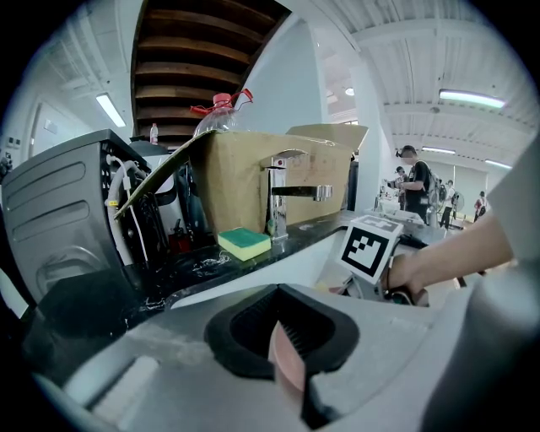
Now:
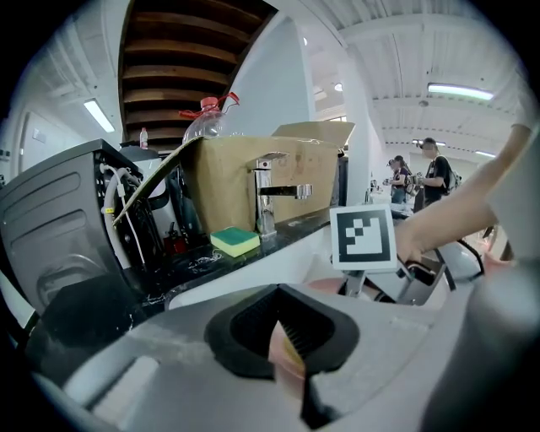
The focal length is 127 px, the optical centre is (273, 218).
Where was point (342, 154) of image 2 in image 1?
[353, 159]
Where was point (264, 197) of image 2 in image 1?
[277, 198]
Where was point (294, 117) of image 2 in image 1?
[306, 119]
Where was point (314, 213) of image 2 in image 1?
[325, 217]
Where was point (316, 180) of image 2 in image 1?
[329, 183]
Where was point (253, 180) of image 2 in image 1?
[266, 179]
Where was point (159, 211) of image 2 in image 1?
[166, 207]
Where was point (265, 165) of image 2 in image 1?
[280, 164]
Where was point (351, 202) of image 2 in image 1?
[360, 208]
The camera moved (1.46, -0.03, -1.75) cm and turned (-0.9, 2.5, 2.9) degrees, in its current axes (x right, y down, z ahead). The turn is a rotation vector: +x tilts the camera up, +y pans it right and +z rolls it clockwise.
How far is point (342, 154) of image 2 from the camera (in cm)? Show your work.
In image 1: (353, 159)
Lens distortion: too large to triangulate
Depth ≈ 116.2 cm
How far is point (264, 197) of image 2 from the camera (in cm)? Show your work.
In image 1: (277, 198)
Lens distortion: small
Without the rotation = (277, 198) rotated by (0.9, -2.5, -2.9) degrees = (270, 196)
Disparity in x = 270 - 264 = 6 px, too small to triangulate
Depth ≈ 26.5 cm
